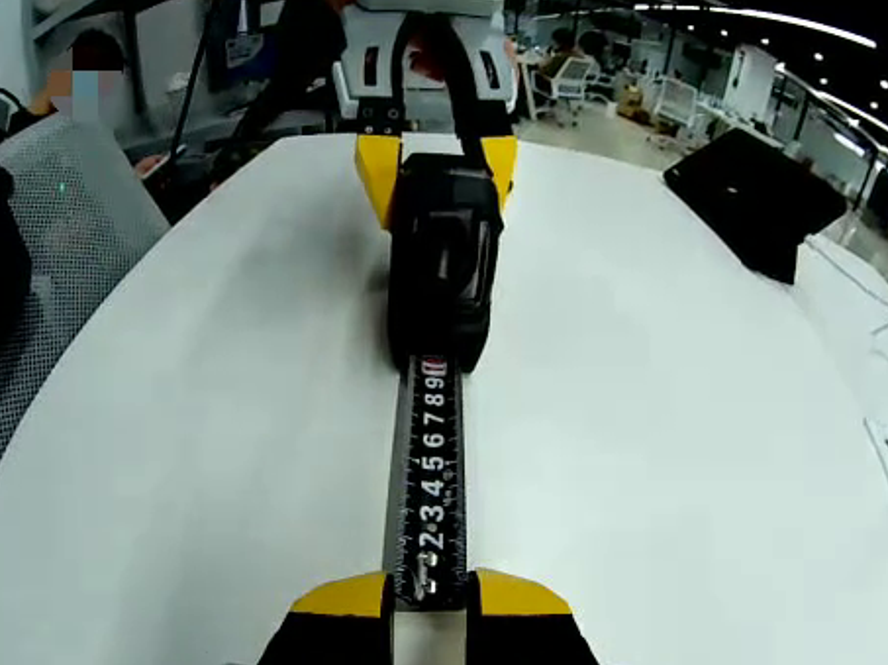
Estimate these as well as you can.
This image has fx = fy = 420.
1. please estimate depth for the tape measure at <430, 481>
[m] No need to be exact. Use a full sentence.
The camera is separated from the tape measure at <430, 481> by 0.14m.
